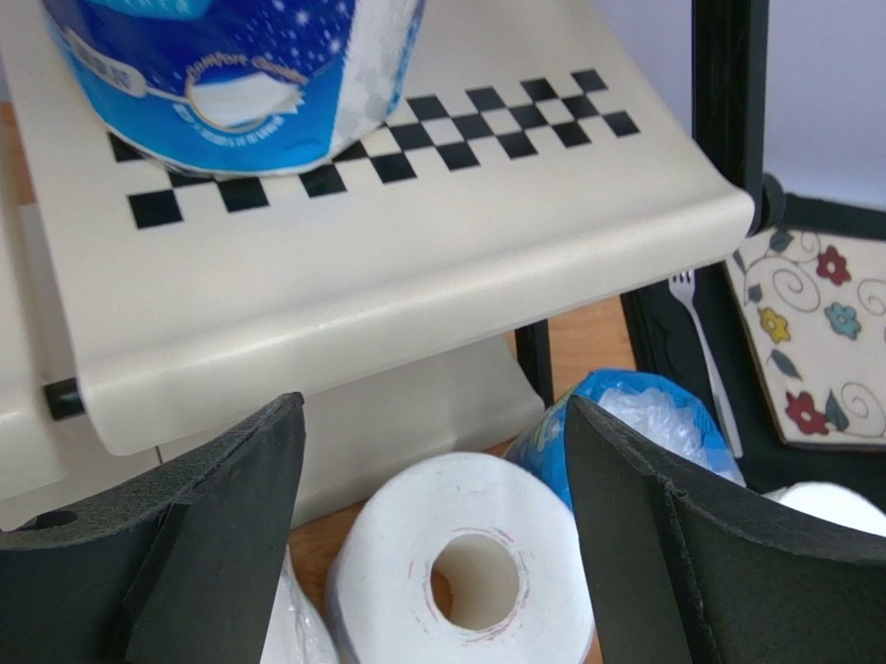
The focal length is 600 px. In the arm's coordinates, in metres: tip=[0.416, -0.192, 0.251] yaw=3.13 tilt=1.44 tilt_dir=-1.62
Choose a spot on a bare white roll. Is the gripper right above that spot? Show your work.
Bare white roll: pixel (461, 575)
Going straight down, the gripper lands at: (365, 531)
Error right in the image ≈ 0.050 m
Error up in the image ≈ -0.009 m
Image right, in the arm's axes = (cos(yaw), sin(yaw)) = (cos(3.13), sin(3.13)) = (-1.000, 0.012)
Image up, in the arm's axes = (-sin(yaw), cos(yaw)) = (-0.012, -1.000)
Move = error right · image right + error up · image up = 0.050 · (-1.000, 0.012) + (-0.009) · (-0.012, -1.000) = (-0.050, 0.010) m
New position = tip + move = (0.416, -0.192) + (-0.050, 0.010) = (0.366, -0.182) m
Distance to move = √((-0.050)² + 0.010²) = 0.051 m
Lined up (within 0.02 m)? 0.051 ≥ 0.02, so no
